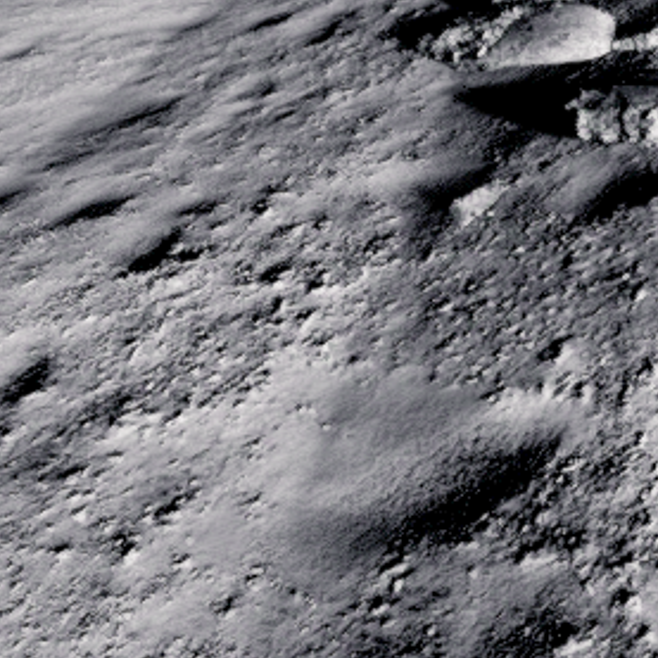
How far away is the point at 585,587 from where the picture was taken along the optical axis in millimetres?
3174

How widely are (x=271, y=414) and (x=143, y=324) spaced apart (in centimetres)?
126

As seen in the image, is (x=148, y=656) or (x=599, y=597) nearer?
(x=599, y=597)

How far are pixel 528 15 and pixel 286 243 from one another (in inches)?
140

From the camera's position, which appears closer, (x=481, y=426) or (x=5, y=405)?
(x=481, y=426)

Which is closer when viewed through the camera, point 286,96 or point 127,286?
point 127,286

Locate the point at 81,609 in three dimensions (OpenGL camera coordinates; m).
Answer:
(-1.12, -1.28, -3.56)

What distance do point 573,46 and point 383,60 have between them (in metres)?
2.00

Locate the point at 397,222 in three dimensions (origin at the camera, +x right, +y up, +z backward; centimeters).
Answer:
(52, 78, -549)

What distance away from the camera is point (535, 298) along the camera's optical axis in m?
4.41

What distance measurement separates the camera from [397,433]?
13.1 ft

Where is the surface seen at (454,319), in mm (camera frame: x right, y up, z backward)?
(765, 61, -4513)

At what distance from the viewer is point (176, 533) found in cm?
383

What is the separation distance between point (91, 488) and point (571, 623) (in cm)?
251

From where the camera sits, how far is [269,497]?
392cm

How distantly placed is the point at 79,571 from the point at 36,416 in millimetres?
1199

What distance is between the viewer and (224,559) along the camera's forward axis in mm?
3670

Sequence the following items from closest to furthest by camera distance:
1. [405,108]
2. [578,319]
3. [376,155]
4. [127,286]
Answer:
[578,319] < [127,286] < [376,155] < [405,108]

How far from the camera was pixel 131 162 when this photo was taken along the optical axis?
276 inches

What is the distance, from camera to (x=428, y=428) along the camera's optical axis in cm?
395

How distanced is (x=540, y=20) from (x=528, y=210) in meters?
2.75

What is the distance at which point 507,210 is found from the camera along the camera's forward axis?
5.17 meters

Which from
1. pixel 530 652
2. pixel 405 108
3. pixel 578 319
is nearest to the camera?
pixel 530 652
